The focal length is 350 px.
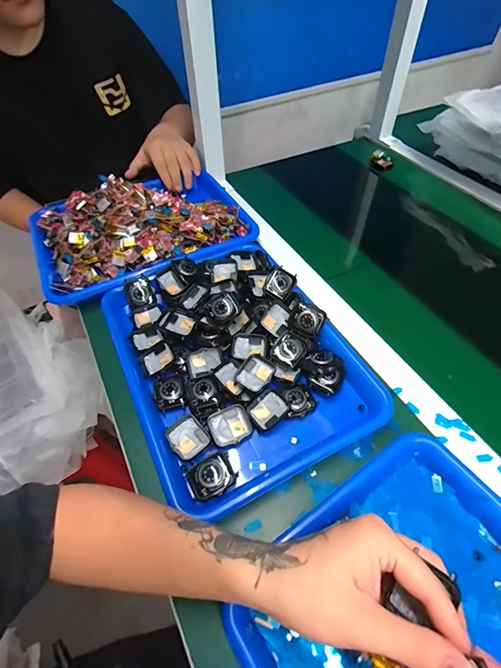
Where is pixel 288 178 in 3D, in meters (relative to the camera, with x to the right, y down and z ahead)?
(0.094, -0.387, 0.862)

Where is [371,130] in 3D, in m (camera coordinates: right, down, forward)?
(0.282, -0.475, 0.806)

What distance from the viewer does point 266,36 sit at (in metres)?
1.02

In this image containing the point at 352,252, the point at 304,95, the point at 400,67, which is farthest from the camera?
the point at 304,95

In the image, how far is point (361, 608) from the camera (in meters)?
0.20

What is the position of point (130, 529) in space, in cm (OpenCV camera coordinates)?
(-9.5, 15.4, 27.2)

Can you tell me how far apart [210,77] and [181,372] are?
47.7 centimetres

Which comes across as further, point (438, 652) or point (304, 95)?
point (304, 95)

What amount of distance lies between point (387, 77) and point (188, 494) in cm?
86.5

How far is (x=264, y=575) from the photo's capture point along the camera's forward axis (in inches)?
8.77

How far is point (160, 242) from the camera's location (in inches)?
20.52

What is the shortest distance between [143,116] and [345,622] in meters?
1.25

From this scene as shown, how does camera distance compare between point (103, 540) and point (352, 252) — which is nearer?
point (103, 540)

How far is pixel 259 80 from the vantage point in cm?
115.3

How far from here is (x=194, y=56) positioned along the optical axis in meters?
0.53

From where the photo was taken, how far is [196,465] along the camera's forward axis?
35.0cm

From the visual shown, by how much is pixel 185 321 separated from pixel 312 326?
0.533 feet

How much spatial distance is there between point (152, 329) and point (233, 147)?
1.04 meters

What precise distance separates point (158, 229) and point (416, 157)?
0.61m

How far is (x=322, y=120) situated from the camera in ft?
4.50

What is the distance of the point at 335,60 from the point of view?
116.7cm

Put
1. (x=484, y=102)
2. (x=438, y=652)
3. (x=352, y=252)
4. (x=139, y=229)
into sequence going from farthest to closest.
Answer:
(x=352, y=252)
(x=484, y=102)
(x=139, y=229)
(x=438, y=652)

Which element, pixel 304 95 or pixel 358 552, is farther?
pixel 304 95
